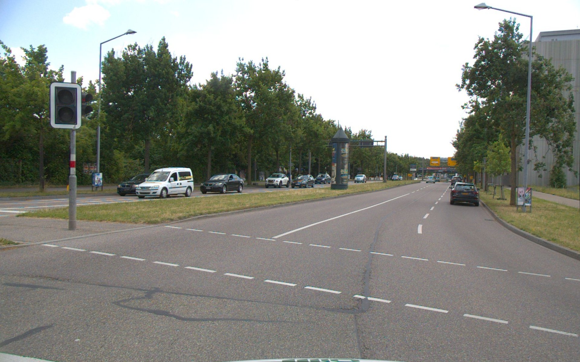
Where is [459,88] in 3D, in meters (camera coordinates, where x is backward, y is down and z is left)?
(-31.25, -5.49, -10.53)

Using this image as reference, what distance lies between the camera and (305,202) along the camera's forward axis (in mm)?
24476

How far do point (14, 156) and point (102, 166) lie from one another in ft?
26.8

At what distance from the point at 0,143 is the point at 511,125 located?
32289 mm

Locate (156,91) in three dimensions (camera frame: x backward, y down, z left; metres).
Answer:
(-35.45, -6.00, 10.07)

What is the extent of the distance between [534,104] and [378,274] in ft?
74.8

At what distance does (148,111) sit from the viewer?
35199 mm

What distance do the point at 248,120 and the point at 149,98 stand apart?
16.8 metres

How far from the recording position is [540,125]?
93.7 ft

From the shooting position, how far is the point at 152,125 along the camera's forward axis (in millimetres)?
35480

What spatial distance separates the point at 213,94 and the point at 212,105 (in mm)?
1189

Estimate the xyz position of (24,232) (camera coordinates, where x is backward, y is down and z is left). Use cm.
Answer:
(-1041, 110, 576)

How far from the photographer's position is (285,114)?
52504 mm

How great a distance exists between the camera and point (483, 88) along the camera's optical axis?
31.0m

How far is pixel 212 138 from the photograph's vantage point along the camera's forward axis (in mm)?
46184

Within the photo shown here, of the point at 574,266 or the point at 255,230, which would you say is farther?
the point at 255,230

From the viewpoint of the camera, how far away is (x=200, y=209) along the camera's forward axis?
52.4ft

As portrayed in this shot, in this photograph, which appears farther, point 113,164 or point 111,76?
point 113,164

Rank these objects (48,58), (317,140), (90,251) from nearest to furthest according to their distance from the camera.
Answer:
(90,251)
(48,58)
(317,140)

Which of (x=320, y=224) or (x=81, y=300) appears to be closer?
(x=81, y=300)

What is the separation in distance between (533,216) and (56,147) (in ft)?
101

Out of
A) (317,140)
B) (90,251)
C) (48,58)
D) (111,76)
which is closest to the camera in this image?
(90,251)

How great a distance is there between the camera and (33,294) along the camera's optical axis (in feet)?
18.5
